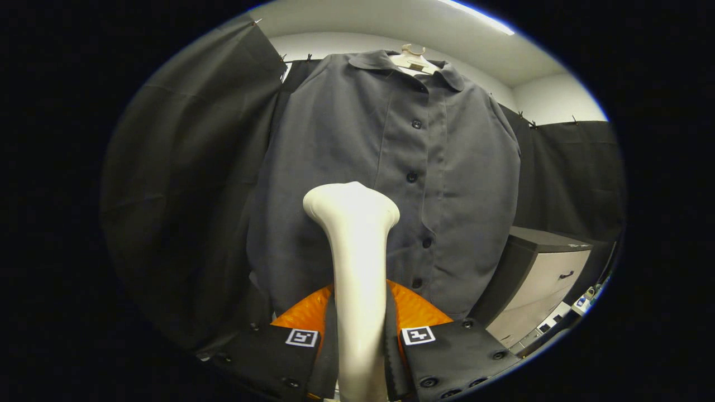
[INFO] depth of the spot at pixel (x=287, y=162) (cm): 21
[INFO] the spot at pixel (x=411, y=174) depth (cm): 25
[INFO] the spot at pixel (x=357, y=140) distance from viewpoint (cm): 24
